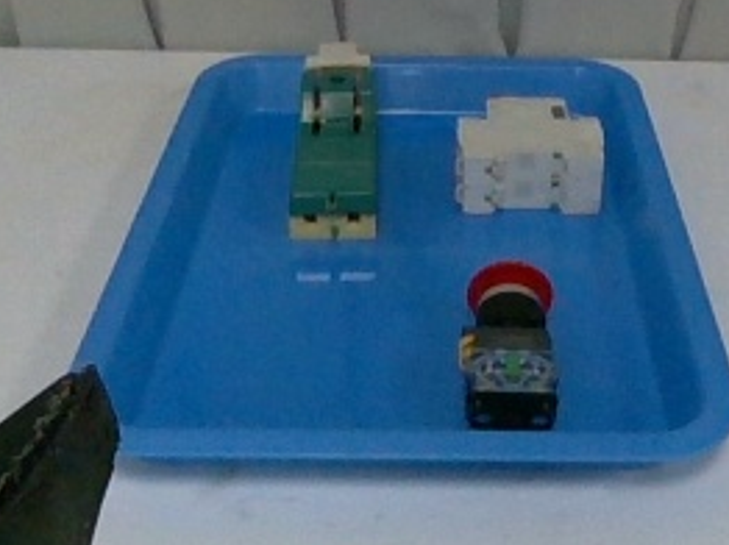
lens-to-spot at pixel 140,251 distance (centimeters): 51.8
lens-to-spot at pixel 427,62 distance (centimeters): 68.0
lens-to-spot at pixel 582,401 distance (centimeters): 47.3
